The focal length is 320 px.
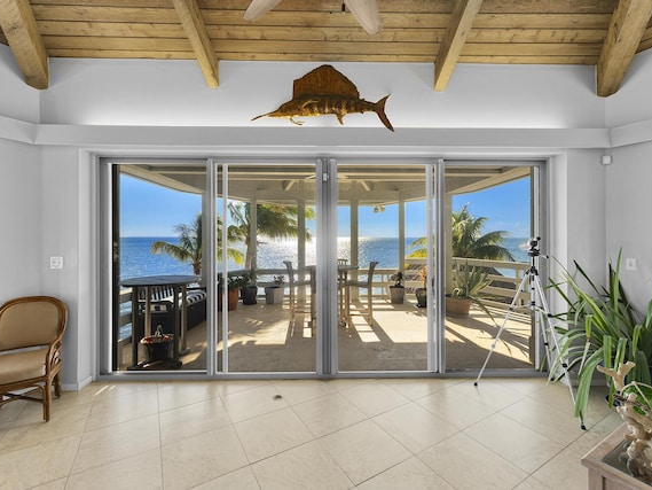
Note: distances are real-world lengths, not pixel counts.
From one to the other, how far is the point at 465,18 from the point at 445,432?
3073 mm

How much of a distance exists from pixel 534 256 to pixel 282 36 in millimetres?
2996

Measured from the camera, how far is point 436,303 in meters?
3.24

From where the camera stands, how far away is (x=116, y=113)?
120 inches

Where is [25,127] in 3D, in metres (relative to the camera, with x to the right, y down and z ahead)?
(-2.57, -1.00, 2.82)

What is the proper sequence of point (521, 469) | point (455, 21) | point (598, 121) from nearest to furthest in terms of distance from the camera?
point (521, 469), point (455, 21), point (598, 121)

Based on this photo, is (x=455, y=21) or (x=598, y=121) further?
(x=598, y=121)

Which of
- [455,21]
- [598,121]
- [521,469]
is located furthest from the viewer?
[598,121]

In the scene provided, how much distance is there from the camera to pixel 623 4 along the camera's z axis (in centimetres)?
256

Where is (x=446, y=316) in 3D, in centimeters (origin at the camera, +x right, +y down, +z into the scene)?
(122, 72, 326)

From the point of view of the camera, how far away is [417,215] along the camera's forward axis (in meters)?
3.22

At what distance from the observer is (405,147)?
9.68 feet

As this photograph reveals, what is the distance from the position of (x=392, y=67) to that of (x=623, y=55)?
1.96 metres

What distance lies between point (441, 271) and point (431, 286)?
0.18 meters

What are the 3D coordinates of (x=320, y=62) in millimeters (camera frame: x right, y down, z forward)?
(-50, -1736, 3096)

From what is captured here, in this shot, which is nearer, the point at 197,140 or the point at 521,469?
the point at 521,469

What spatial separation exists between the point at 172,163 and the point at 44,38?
1.46 m

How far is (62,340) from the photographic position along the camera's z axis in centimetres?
297

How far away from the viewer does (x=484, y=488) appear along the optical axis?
1780mm

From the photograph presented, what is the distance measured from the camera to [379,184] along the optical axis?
3235 millimetres

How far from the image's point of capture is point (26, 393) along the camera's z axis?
2793 mm

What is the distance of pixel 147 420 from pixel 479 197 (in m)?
3.49

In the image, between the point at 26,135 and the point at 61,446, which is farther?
the point at 26,135
